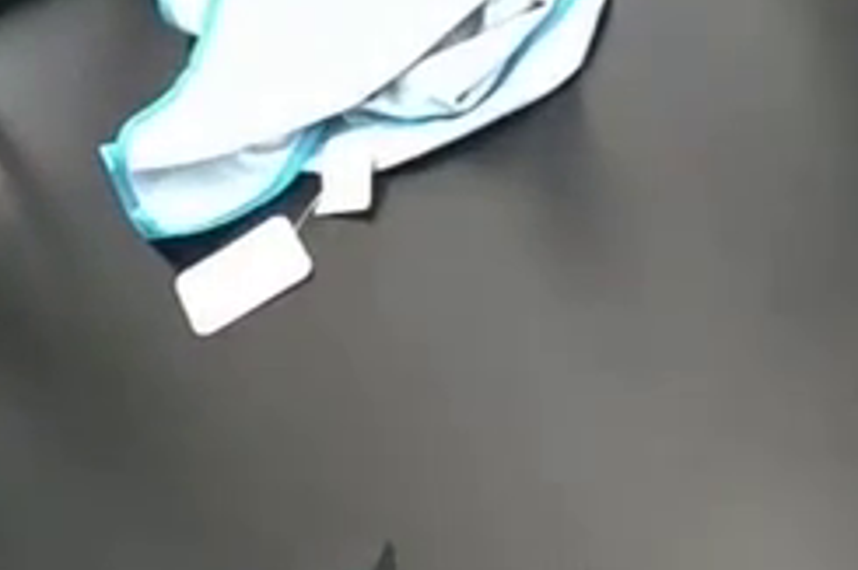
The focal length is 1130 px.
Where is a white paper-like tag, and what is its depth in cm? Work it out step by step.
Location: (264, 264)
Opposite edges: (186, 310), (300, 242)
Apparent size = sqrt((300 - 186)**2 + (310 - 242)**2) = 133 px
True size ~ 5.2 cm
Depth = focal length * true size / apparent size = 1130 * 5.2 / 133 = 44.2 cm
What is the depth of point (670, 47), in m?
0.454
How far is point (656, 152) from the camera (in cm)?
42.7
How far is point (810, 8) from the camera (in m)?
0.448
